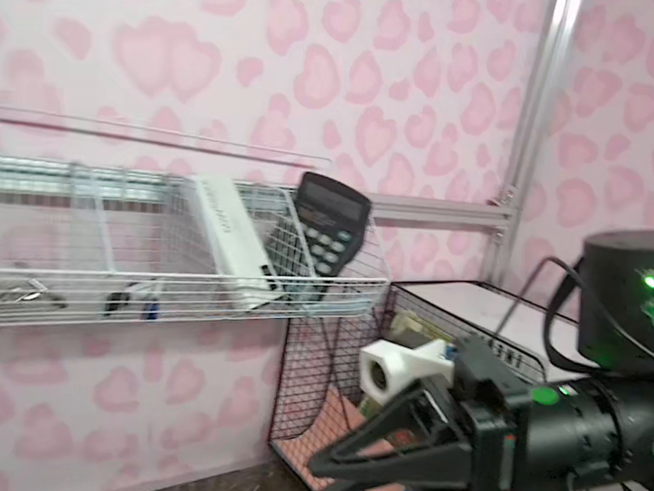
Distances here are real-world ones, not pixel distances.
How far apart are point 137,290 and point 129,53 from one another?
24.3cm

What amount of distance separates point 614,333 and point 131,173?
1.701 ft

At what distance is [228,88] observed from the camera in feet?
2.275

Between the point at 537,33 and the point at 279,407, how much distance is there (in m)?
0.687

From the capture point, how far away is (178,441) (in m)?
0.755

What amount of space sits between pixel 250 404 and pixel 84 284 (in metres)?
0.369

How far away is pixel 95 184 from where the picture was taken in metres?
0.617

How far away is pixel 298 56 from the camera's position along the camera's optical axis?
0.734 meters

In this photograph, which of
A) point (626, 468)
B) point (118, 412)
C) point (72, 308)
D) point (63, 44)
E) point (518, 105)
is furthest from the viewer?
point (518, 105)

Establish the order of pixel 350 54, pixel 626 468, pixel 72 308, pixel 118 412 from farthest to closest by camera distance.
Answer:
pixel 350 54 > pixel 118 412 > pixel 72 308 > pixel 626 468

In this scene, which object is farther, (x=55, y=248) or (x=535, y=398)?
(x=55, y=248)

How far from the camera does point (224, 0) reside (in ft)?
2.190

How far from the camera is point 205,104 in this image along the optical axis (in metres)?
0.681

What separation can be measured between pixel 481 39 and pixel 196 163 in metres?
0.479

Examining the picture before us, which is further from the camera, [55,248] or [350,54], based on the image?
[350,54]

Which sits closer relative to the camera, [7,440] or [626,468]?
[626,468]

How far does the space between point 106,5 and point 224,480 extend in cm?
54.6

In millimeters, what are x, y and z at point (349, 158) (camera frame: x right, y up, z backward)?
(31, 108, -814)

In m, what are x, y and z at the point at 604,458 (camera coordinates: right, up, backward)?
(0.129, -0.093, -0.256)

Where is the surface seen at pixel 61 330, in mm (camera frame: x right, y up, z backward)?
(-303, -93, -643)

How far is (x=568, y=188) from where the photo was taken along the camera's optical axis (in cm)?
94.5

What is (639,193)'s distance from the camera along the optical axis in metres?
0.855

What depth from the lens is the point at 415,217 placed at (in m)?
0.894
